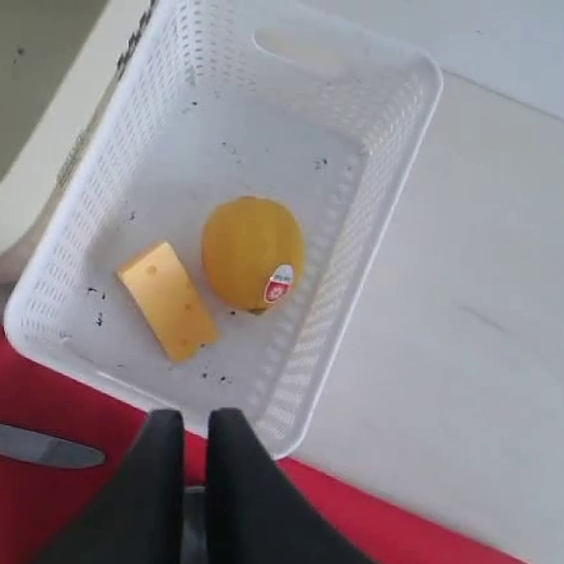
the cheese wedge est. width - 33 millimeters.
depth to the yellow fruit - 328 millimeters.
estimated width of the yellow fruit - 55 millimeters.
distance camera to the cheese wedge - 350 millimeters.
